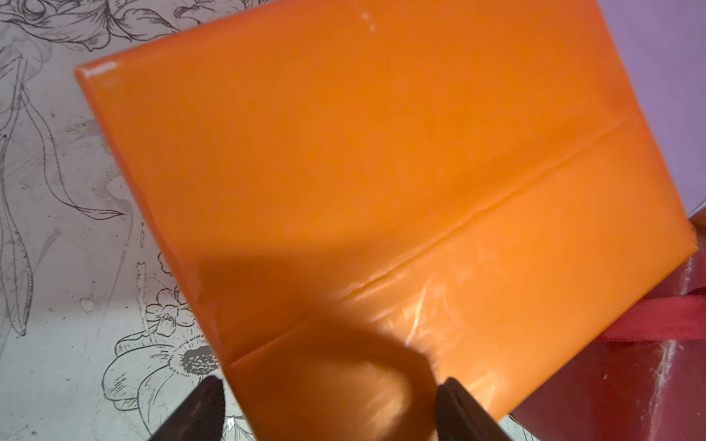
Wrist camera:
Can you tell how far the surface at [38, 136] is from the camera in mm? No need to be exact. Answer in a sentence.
Along the camera's viewing axis, the surface at [38, 136] is 155 mm out.
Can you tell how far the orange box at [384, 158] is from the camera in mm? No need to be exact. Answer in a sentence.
Along the camera's viewing axis, the orange box at [384, 158] is 95 mm out.
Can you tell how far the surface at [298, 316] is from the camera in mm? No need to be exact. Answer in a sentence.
Along the camera's viewing axis, the surface at [298, 316] is 84 mm out.
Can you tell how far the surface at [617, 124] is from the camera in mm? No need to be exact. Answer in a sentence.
Along the camera's viewing axis, the surface at [617, 124] is 129 mm out.
